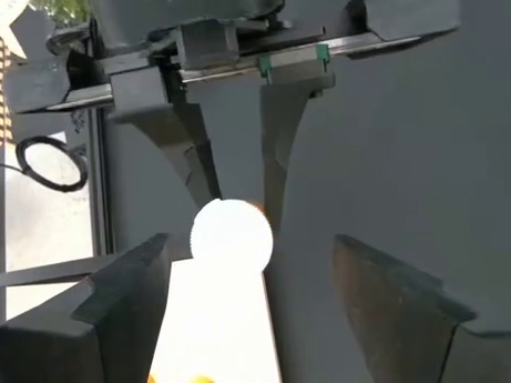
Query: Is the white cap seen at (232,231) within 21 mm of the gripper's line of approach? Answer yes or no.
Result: Yes.
